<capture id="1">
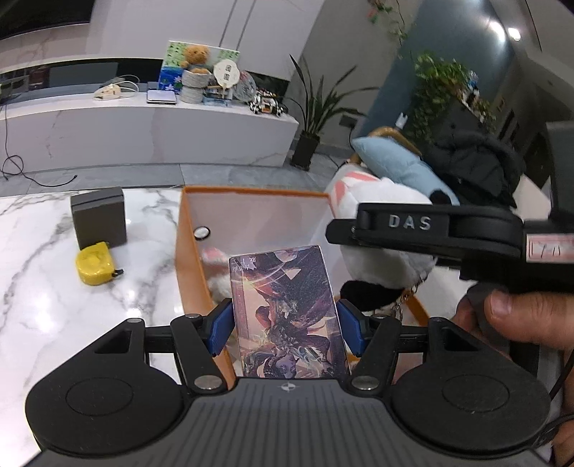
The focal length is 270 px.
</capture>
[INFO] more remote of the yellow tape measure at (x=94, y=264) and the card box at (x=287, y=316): The yellow tape measure
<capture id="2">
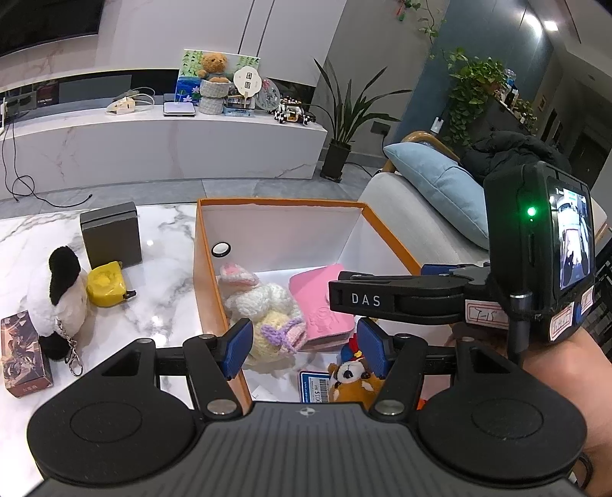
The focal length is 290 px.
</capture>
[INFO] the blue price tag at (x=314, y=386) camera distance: 27.5 centimeters
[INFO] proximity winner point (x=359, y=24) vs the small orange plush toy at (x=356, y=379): The small orange plush toy at (x=356, y=379)
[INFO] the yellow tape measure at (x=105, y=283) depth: 26.3 centimeters
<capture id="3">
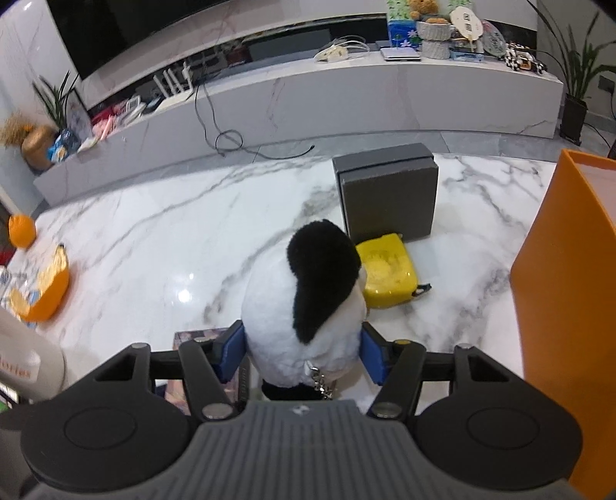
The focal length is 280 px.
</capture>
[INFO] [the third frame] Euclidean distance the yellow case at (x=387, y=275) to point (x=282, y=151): 105.5 centimeters
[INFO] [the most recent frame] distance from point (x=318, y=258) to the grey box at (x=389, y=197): 10.9 centimeters
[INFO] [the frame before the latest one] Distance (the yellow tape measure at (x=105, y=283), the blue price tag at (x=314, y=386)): 25.6 centimeters
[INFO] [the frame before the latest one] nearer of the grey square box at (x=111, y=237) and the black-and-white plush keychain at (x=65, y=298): The black-and-white plush keychain
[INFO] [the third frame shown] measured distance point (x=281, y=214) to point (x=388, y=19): 118.1 centimeters
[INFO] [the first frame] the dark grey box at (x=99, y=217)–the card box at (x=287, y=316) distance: 27.5 centimeters
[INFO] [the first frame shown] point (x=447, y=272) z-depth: 57.2 centimeters
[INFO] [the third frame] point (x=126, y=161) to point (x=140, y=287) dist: 143.5 centimeters
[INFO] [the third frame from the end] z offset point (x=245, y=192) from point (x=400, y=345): 21.6 centimeters
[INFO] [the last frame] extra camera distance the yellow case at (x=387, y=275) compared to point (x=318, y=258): 8.5 centimeters
